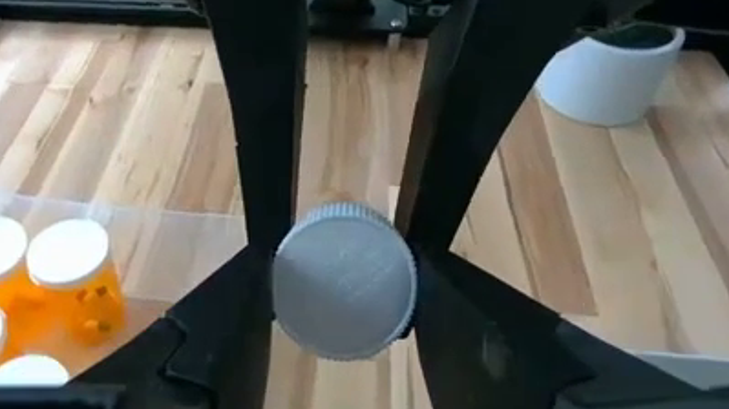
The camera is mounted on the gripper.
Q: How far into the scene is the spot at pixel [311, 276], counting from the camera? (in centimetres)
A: 9.9
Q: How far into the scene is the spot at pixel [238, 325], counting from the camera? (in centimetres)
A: 7.3
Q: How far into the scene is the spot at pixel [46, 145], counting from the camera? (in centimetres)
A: 45.3
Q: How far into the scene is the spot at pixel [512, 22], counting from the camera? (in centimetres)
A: 10.4
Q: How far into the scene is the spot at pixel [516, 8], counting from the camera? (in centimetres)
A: 10.2
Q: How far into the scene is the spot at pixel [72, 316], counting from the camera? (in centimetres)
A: 31.7
